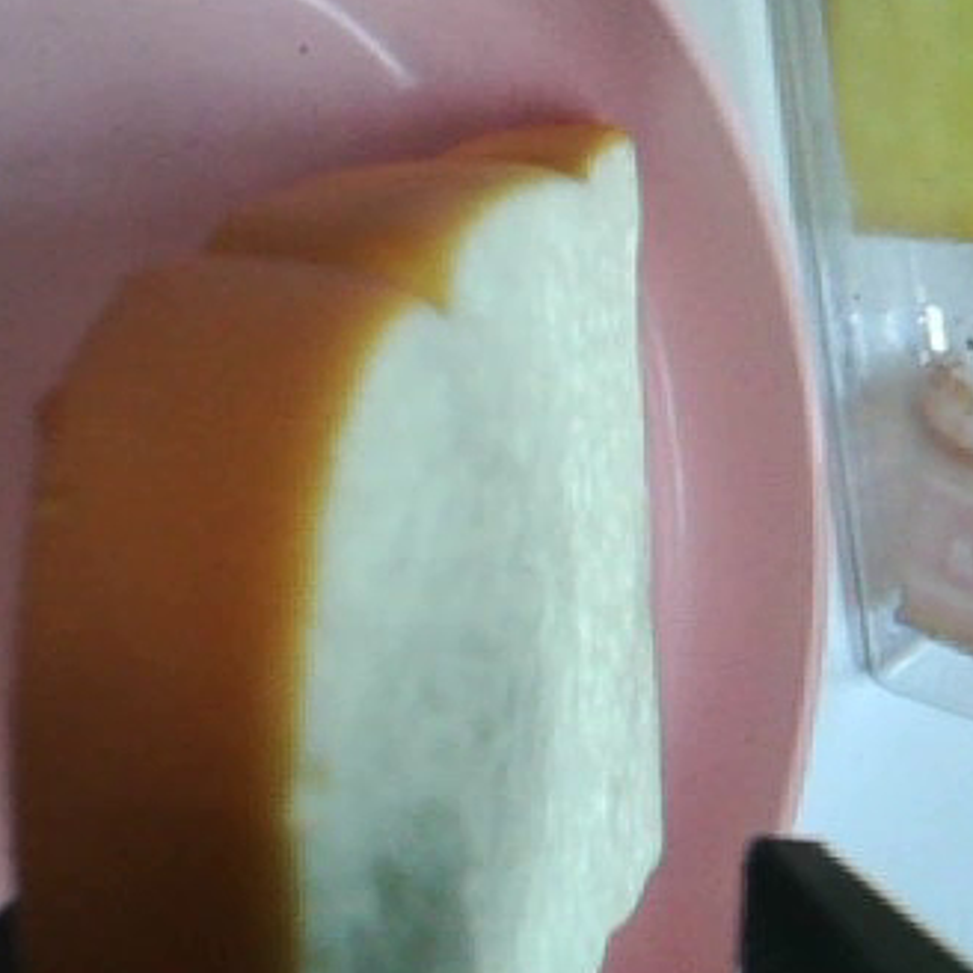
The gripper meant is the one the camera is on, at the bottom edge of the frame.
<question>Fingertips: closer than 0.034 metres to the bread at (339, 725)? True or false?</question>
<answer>false</answer>
